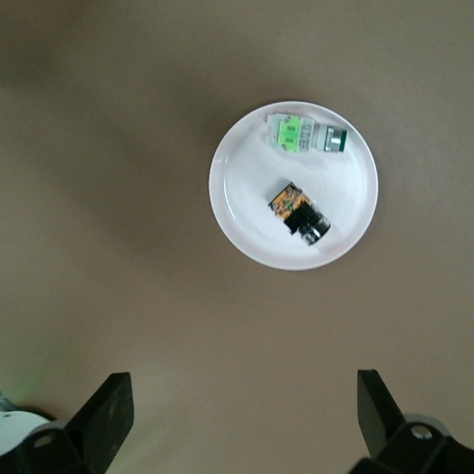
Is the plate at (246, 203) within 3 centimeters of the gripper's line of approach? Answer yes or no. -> no
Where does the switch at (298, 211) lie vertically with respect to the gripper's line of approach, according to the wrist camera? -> up by 5.9 centimeters
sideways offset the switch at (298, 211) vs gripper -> right by 4.4 centimeters
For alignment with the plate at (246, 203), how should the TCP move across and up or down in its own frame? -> left by 1.4 centimeters / up by 6.7 centimeters
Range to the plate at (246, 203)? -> 44.4 centimeters
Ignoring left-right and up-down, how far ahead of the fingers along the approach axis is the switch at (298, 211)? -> 25.6 centimeters
